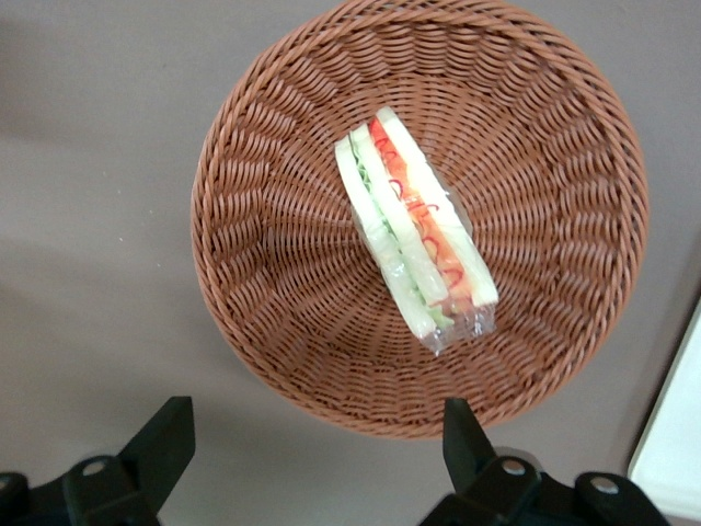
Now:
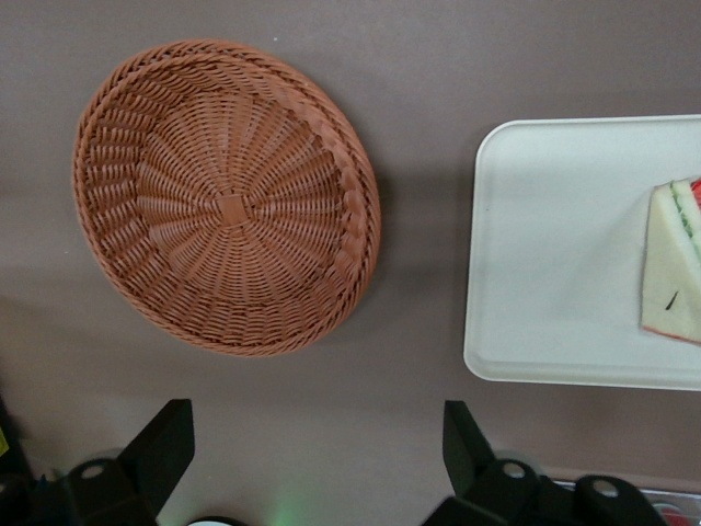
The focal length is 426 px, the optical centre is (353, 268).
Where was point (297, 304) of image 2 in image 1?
[444, 373]
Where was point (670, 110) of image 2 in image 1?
out of view
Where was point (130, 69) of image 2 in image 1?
[362, 11]
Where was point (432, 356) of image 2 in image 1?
[582, 466]
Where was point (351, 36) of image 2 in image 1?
[624, 55]
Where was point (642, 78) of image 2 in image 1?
out of view
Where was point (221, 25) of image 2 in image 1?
out of view
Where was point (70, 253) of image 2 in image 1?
[127, 242]
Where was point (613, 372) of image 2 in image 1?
out of view
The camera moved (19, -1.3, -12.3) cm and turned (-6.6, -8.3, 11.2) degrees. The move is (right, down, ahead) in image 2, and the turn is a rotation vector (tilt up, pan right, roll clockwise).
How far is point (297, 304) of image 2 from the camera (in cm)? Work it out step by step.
Same point in image 1: (444, 373)
Lens distortion: small
Without the rotation = (444, 373) rotated by (6.6, 8.3, -11.2) degrees = (523, 300)
Parallax in x = 523 - 297 = 226 px
Pixels from centre = 523 - 353 = 170 px
Depth = (focal length * move right - pixels from centre * move ahead) / parallax = (426 * 19 - 170 * (-12.3)) / 226 = (8094 - (-2091)) / 226 = 10185 / 226 = 45.1 cm
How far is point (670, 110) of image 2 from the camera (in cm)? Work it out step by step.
Same point in image 1: out of view, so can't triangulate
Depth by eye ≈ 34.8 cm
